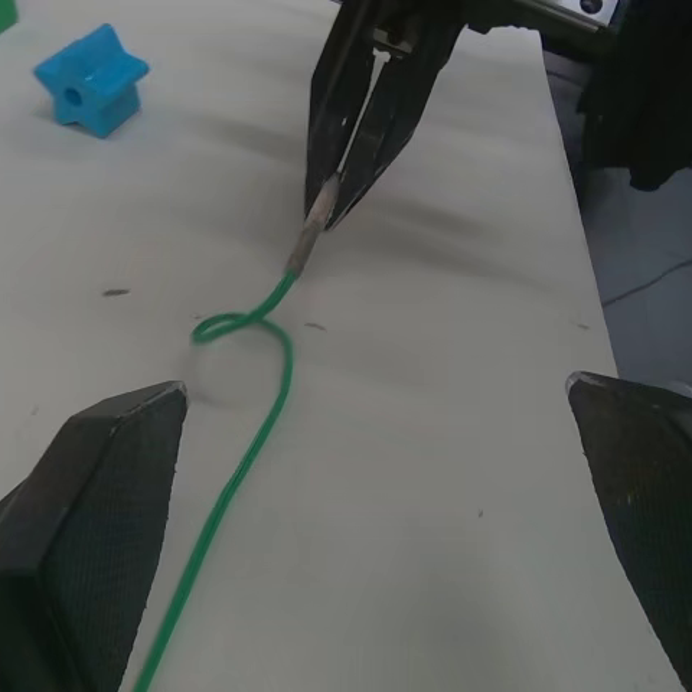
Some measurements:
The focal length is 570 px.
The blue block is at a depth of 8 inches.
